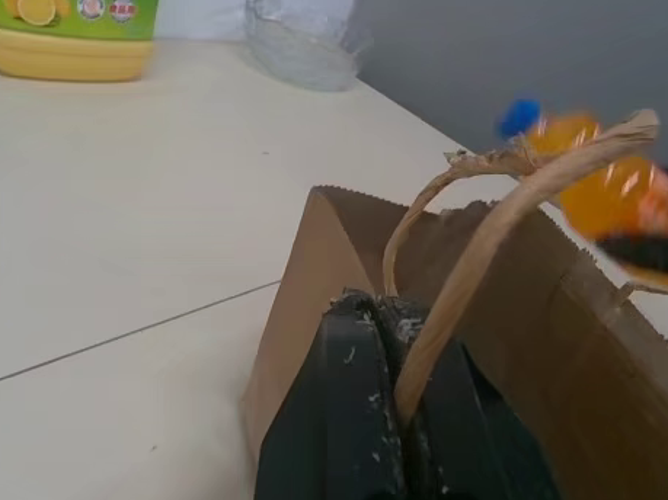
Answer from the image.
- est. distance pixel (448, 446) to pixel (363, 303) (inches): 1.2
- est. distance pixel (69, 337) to pixel (667, 173) (inches): 12.0
- est. distance pixel (134, 460) to pixel (198, 375) (inches): 2.2
- pixel (69, 337) depth (from camera) (inches): 10.6
- proximity winner pixel (363, 303) vs pixel (198, 375): pixel (363, 303)
- pixel (134, 460) depth estimate (inches): 9.1
- pixel (667, 173) observed depth (inches): 11.5
